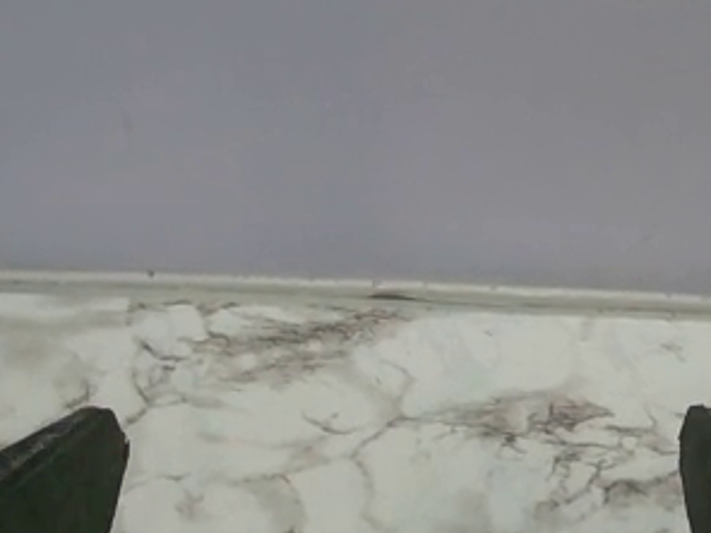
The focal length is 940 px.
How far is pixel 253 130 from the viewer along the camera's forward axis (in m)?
0.512

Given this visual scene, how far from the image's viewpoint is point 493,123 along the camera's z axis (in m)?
0.498

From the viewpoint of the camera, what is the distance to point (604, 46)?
0.451m

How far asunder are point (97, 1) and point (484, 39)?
0.181 metres

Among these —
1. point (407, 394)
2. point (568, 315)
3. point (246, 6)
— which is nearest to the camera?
point (246, 6)

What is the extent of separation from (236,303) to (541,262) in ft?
0.634

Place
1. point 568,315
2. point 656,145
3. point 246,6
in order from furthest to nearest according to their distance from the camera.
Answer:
point 568,315 > point 656,145 > point 246,6

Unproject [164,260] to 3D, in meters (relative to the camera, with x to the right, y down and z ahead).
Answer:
(-0.119, -0.003, 0.605)

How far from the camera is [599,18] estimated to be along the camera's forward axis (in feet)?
1.438

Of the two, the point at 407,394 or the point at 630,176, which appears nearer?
the point at 630,176

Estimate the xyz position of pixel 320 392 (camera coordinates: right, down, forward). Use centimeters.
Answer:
(-2.0, 7.5, 56.2)

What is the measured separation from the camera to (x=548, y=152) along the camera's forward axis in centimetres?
51.2

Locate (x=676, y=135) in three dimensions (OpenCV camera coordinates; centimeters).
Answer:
(17.2, -7.0, 49.5)

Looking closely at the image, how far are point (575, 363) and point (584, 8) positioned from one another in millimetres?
231

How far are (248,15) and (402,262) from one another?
0.657ft

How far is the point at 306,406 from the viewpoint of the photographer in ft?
1.824

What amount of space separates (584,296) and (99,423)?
1.626ft

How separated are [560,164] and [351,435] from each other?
0.640 feet

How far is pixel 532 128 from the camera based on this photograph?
1.632ft

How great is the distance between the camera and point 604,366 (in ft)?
1.886

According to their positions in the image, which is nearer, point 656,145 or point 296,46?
point 296,46

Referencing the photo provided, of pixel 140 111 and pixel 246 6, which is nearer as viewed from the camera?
pixel 246 6

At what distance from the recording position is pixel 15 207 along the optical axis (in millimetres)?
573
